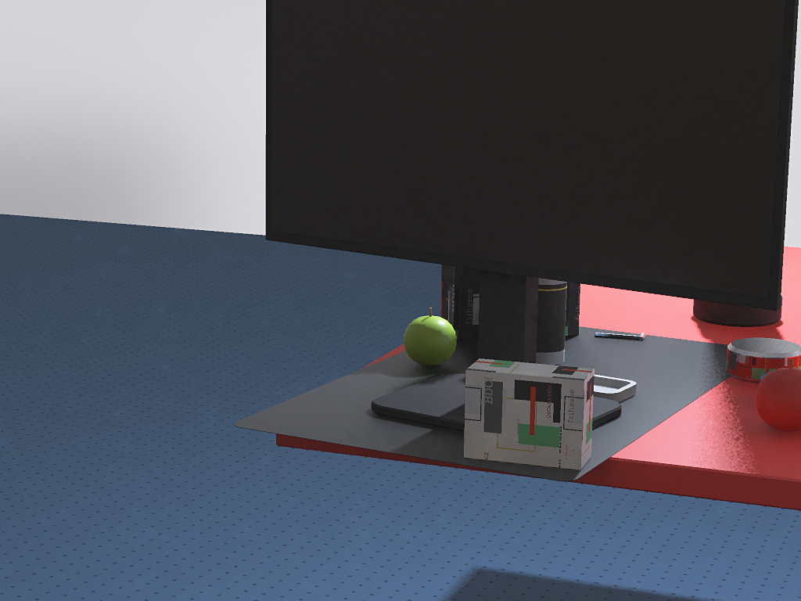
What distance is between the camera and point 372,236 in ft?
6.234

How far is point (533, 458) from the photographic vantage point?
1.668 meters

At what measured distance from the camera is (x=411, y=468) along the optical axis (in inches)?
158.39

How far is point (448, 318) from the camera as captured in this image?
2188 millimetres

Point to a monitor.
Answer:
(536, 151)

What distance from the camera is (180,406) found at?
4506 mm

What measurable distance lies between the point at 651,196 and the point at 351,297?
4.165 metres

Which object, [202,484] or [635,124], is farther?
[202,484]

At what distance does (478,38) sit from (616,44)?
154 millimetres

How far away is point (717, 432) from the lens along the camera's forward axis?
1.792 m

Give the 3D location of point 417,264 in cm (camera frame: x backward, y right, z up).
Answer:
(-645.5, 6.0, 13.0)

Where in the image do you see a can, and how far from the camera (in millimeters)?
(760, 358), 1975 millimeters

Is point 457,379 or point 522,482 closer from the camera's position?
point 457,379

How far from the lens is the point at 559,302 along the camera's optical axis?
6.703 feet

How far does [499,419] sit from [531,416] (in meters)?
0.031

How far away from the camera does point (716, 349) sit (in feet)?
7.037

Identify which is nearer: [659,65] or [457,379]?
[659,65]

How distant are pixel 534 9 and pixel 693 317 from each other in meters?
0.696

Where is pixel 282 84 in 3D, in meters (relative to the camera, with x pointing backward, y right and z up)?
(-1.935, -0.126, 0.232)
